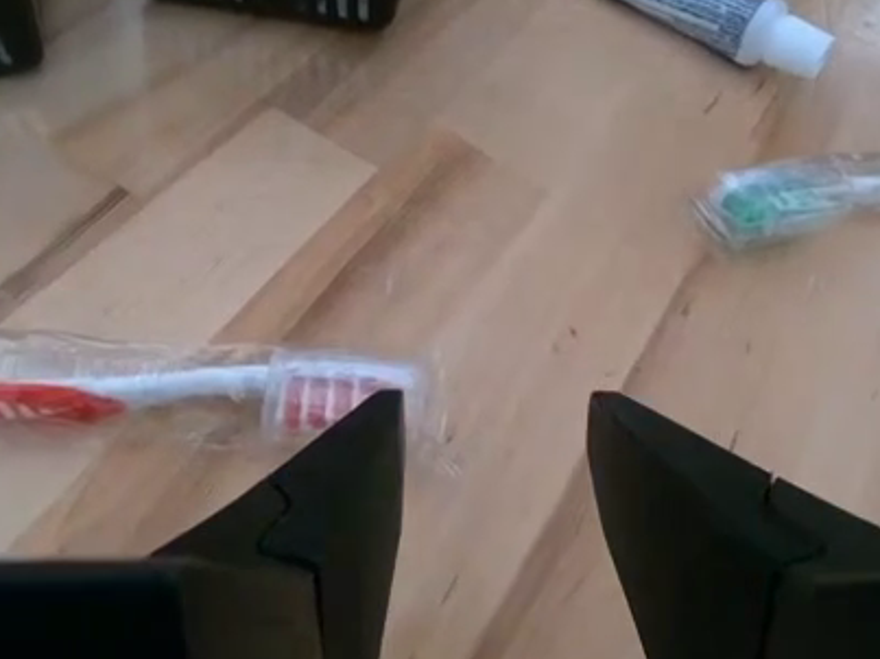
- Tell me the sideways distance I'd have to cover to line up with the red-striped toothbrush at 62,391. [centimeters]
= left 9.2
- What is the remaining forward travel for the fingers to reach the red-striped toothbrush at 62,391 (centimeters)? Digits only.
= 4.2
